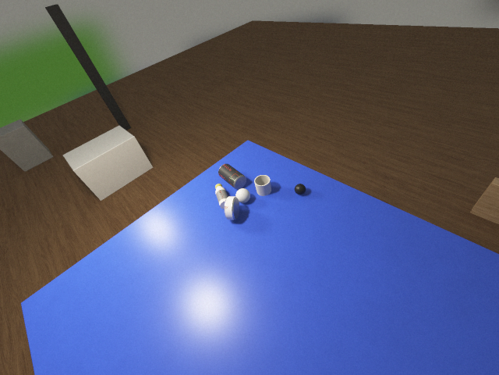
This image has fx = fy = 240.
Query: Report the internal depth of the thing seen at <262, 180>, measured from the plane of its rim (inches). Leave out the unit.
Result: 2.2
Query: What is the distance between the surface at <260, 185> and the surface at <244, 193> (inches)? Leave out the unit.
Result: 2.7
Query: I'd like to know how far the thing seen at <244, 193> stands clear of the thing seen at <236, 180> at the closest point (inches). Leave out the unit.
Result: 1.2
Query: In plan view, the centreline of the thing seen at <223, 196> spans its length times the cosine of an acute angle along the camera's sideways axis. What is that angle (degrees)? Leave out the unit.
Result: 71
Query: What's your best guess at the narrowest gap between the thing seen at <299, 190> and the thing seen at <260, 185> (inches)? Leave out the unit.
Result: 3.7
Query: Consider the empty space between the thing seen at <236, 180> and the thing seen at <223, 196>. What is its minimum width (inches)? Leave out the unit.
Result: 0.9
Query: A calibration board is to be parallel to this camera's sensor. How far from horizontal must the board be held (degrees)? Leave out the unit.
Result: 45
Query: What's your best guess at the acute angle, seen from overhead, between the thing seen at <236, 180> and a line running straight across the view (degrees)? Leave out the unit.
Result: 51
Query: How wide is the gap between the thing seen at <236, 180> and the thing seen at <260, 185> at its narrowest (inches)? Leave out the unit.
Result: 2.0
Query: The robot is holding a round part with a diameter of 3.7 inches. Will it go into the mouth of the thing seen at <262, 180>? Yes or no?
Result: No
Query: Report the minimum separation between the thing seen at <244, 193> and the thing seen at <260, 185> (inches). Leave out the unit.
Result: 1.3
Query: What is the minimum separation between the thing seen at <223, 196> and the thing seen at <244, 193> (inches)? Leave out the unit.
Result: 1.1
